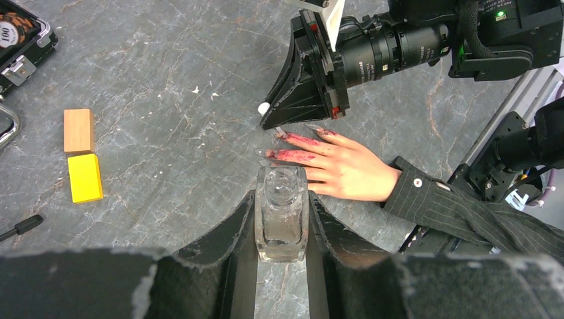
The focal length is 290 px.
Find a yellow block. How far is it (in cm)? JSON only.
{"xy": [83, 164], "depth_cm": 30.9}
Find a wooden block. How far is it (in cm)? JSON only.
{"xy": [79, 117], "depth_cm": 32.0}
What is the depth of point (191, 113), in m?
0.371
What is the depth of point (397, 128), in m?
0.459
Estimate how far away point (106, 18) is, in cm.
37.2
